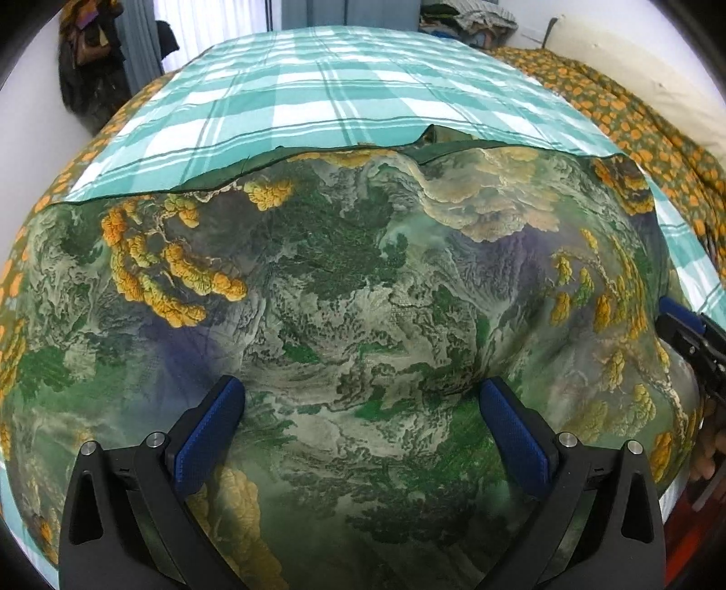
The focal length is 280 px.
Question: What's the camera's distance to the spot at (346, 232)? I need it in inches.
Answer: 4.5 inches

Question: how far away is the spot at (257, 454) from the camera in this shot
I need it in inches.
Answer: 3.4 inches

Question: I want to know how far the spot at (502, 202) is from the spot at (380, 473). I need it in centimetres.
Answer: 13.9 centimetres

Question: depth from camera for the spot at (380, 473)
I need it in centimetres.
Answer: 8.7 centimetres

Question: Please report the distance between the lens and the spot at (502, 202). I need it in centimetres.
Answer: 12.9 centimetres

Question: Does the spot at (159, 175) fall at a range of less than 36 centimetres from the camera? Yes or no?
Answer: yes

